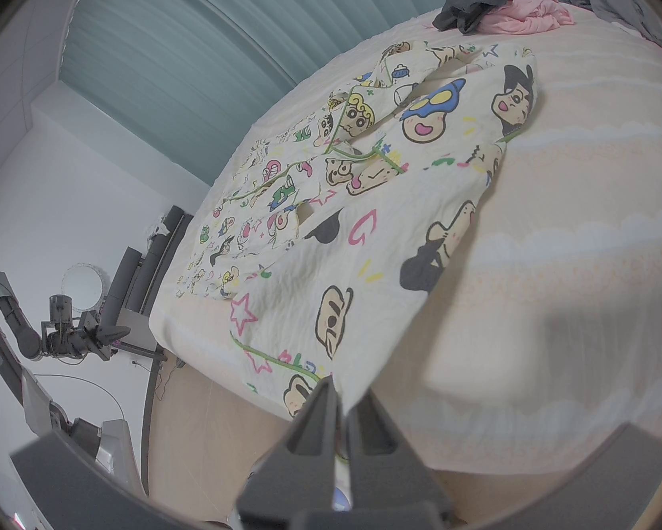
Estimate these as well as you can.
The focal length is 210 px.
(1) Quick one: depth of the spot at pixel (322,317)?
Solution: around 10.6 cm
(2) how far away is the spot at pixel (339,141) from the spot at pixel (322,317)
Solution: around 19.0 cm
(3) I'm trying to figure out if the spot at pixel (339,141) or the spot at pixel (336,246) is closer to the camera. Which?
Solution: the spot at pixel (336,246)
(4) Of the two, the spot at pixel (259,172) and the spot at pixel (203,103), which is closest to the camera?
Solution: the spot at pixel (259,172)
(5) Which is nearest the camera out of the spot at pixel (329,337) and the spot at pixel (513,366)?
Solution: the spot at pixel (513,366)
